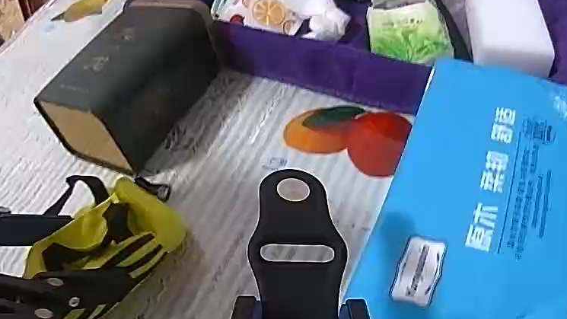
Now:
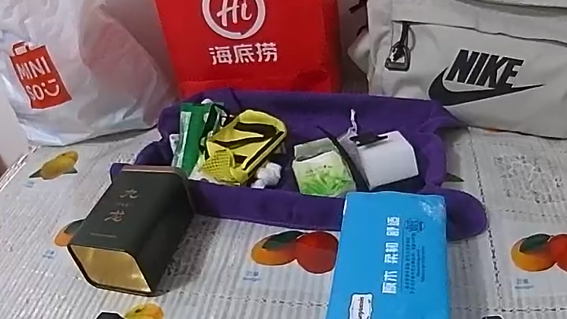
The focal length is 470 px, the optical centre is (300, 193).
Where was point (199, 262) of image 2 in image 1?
[209, 134]
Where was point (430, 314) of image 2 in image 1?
[541, 308]
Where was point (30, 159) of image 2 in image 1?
[60, 1]
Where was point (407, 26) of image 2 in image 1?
out of view
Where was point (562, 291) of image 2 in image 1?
out of view
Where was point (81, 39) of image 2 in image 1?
out of view
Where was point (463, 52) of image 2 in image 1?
out of view
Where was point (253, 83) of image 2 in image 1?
out of view
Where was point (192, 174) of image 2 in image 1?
[228, 15]
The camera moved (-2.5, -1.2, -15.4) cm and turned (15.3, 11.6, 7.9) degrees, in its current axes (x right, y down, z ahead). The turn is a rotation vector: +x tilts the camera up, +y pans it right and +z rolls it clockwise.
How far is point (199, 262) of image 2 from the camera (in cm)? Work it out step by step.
Same point in image 1: (209, 134)
Lens distortion: small
Corrected for the turn = (209, 134) rotated by (-15.3, -11.6, -7.9) degrees = (105, 282)
Parallax in x = 105 − 199 = -94 px
Pixels from centre = 105 − 300 = -195 px
Depth = (focal length × move right − pixels from centre × move ahead) ÷ parallax = (470 × (-2.5) − (-195) × (-15.4)) ÷ (-94) = (-1175 − 3003) ÷ (-94) = -4178 ÷ (-94) = 44.4 cm
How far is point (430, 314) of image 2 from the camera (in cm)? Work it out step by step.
Same point in image 1: (541, 308)
Lens distortion: too large to triangulate
Estimated depth ≈ 30.4 cm
